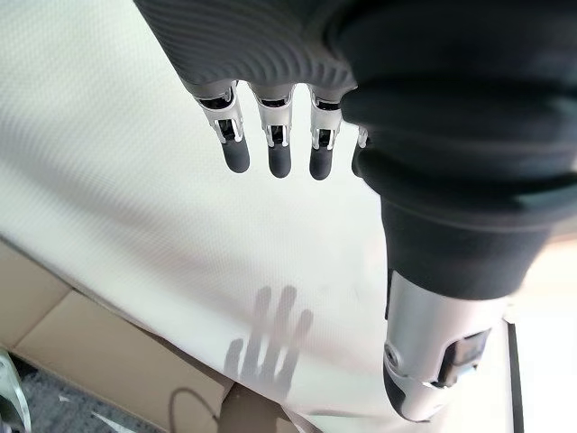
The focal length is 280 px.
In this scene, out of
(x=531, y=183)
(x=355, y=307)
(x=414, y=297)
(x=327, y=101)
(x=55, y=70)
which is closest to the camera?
(x=531, y=183)

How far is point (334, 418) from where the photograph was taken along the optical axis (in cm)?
33.6

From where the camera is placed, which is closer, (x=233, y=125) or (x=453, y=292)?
(x=453, y=292)

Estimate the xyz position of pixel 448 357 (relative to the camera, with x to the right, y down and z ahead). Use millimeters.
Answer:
(37, 31, 70)

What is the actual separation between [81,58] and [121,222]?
11.5 cm

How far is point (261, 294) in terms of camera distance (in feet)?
0.868

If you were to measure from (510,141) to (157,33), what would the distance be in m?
0.082

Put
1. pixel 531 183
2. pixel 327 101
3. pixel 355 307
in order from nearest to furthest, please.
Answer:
pixel 531 183, pixel 327 101, pixel 355 307

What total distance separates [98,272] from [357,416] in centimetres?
31.7

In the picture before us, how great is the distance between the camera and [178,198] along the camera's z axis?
0.219 m

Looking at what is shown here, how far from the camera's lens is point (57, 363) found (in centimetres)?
26.6

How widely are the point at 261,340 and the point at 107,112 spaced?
0.237 metres

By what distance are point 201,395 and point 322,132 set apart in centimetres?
32.0

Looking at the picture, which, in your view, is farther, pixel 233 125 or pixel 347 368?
pixel 347 368

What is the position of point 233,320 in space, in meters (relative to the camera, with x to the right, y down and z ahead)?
(-0.066, 0.089, 0.280)

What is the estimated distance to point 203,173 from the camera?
0.726 ft

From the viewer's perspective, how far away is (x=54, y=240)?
0.236 metres

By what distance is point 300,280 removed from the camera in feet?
0.861

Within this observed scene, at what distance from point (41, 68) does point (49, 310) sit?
21.0 cm

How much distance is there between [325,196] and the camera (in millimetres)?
272

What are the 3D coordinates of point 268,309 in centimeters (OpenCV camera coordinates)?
(-3.0, 7.6, 27.4)

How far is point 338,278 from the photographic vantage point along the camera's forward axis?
0.270 m

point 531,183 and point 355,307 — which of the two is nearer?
point 531,183
